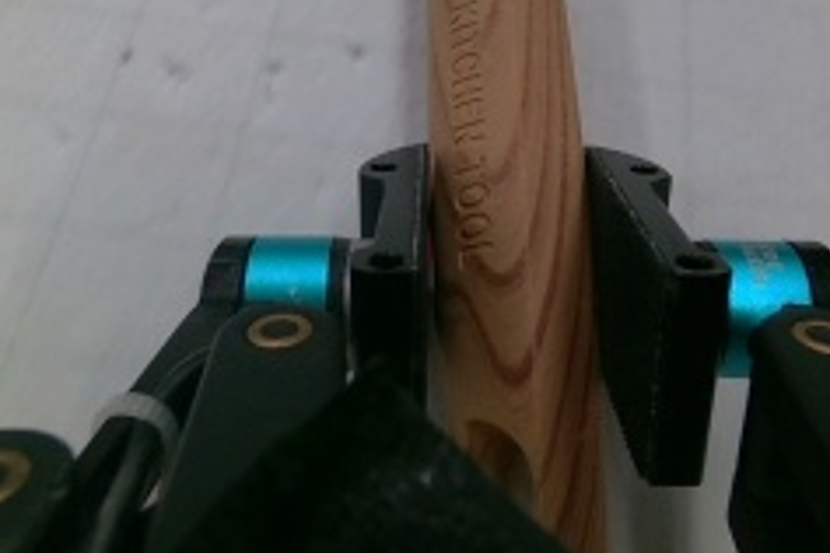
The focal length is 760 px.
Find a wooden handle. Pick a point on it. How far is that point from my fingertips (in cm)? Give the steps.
Where the fingertips would meet: at (499, 225), depth ≈ 11.4 cm
Wooden handle: at (499, 106), depth ≈ 8.9 cm
Forward = object depth − fingertip depth = 8.9 − 11.4 = -2.5 cm
Right of the fingertips ≈ -0.2 cm
Down from the fingertips ≈ -1.6 cm
Straight-line distance = √(forward² + right² + down²) = √((-2.5)² + (-0.2)² + (-1.6)²) = 3.0 cm
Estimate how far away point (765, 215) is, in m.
0.118
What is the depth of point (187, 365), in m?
0.068
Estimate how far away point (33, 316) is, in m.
0.109
